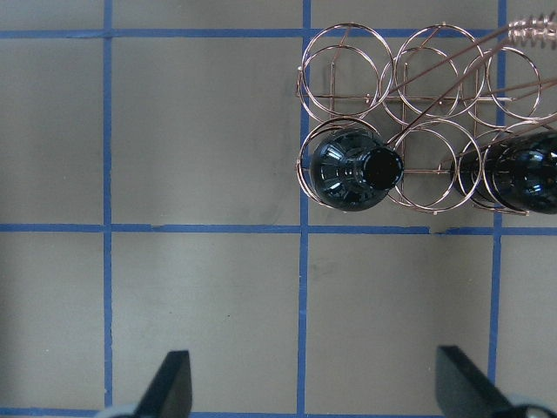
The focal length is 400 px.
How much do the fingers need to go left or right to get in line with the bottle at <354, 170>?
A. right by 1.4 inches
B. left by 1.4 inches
A
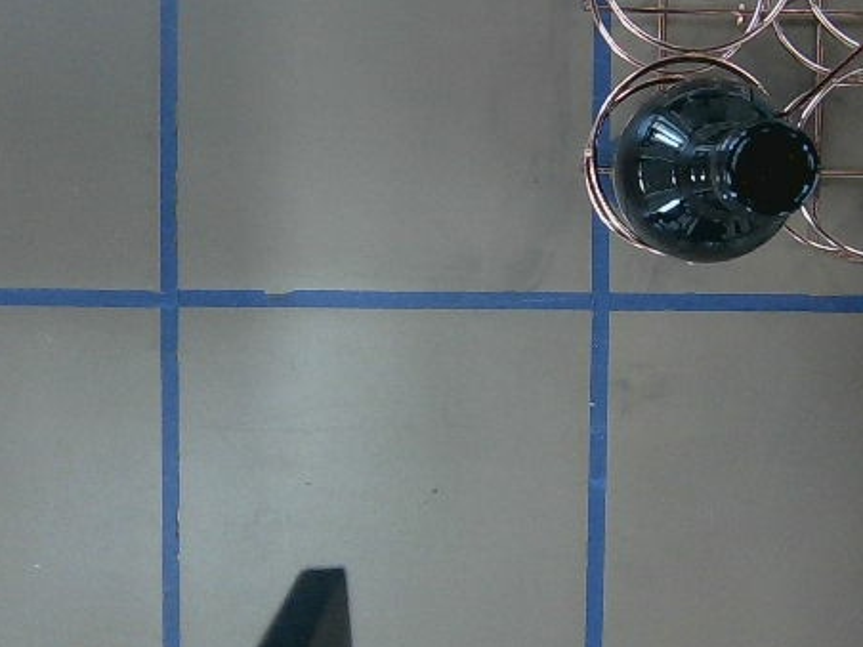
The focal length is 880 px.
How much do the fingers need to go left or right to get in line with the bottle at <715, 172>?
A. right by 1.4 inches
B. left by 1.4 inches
A
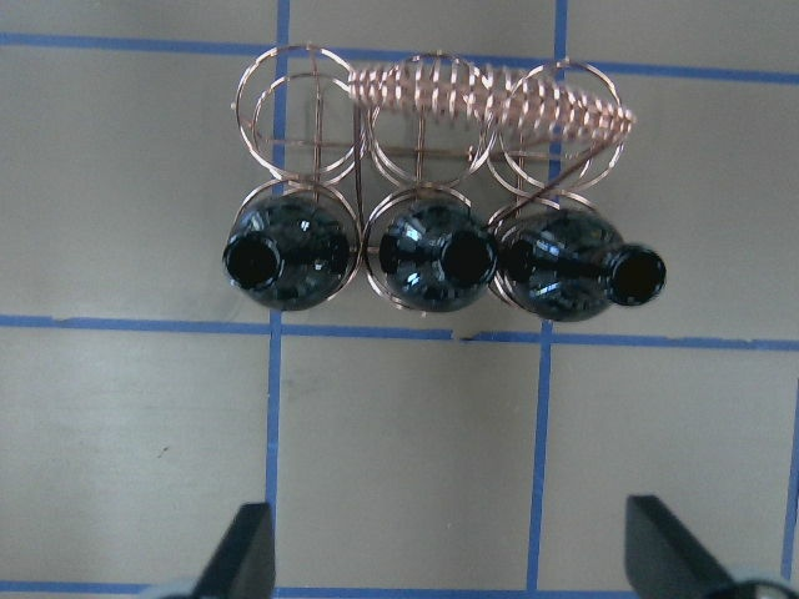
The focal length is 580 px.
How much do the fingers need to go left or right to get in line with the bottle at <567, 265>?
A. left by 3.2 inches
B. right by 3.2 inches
B
